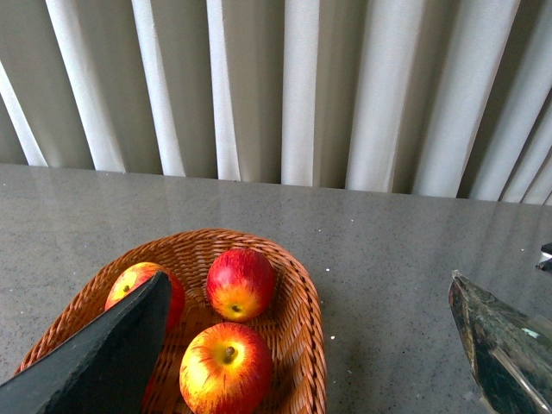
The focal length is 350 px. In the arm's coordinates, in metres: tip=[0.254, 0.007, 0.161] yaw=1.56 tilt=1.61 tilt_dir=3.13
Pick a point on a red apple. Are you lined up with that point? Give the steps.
Red apple: pixel (227, 361)
Going straight down, the gripper lands: below the image
Offset right in the image: about -0.040 m
Offset up in the image: about 0.094 m
Image right, in the arm's axes = (cos(yaw), sin(yaw)) = (cos(1.56), sin(1.56)) = (0.011, 1.000)
Image up, in the arm's axes = (-sin(yaw), cos(yaw)) = (-1.000, 0.011)
Move = offset right * image right + offset up * image up = -0.040 * (0.011, 1.000) + 0.094 * (-1.000, 0.011) = (-0.094, -0.039) m
Target = tip + move = (0.254, 0.007) + (-0.094, -0.039) = (0.160, -0.032) m
Distance to move = sqrt((-0.094)^2 + (-0.039)^2) = 0.102 m
Lined up (within 0.02 m)? 0.102 >= 0.02, so no
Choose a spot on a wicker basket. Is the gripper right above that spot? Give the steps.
Wicker basket: pixel (290, 327)
Going straight down, the gripper lands: below the image
Offset right in the image: about 0.011 m
Offset up in the image: about 0.163 m
Image right, in the arm's axes = (cos(yaw), sin(yaw)) = (cos(1.56), sin(1.56)) = (0.011, 1.000)
Image up, in the arm's axes = (-sin(yaw), cos(yaw)) = (-1.000, 0.011)
Move = offset right * image right + offset up * image up = 0.011 * (0.011, 1.000) + 0.163 * (-1.000, 0.011) = (-0.163, 0.013) m
Target = tip + move = (0.254, 0.007) + (-0.163, 0.013) = (0.091, 0.020) m
Distance to move = sqrt((-0.163)^2 + 0.013^2) = 0.164 m
Lined up (within 0.02 m)? 0.164 >= 0.02, so no
